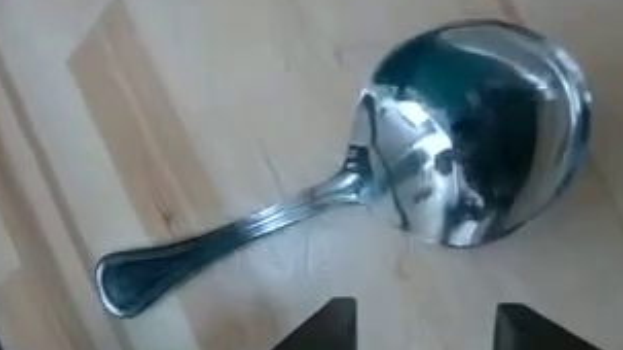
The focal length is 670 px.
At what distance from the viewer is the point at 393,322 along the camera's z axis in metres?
0.149

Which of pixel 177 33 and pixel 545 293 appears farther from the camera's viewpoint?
pixel 177 33

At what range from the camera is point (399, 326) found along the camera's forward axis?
5.82 inches

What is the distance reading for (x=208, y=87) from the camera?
173mm

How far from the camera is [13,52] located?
23.5cm

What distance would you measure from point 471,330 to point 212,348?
0.090 meters

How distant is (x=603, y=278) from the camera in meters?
0.114

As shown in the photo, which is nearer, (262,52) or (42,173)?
(262,52)

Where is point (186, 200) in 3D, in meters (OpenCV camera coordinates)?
(-0.034, 0.007, 0.190)

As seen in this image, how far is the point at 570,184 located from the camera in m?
0.115

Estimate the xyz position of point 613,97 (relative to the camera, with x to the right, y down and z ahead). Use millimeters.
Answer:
(50, -13, 107)

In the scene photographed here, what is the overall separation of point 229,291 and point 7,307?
0.147m

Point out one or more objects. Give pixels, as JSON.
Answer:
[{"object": "spoon", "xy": [416, 180]}]

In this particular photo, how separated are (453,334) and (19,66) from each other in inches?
6.86

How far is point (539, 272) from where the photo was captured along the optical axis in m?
0.122

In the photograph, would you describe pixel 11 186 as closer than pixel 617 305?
No

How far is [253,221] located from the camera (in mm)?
171

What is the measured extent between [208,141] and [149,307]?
0.068 metres
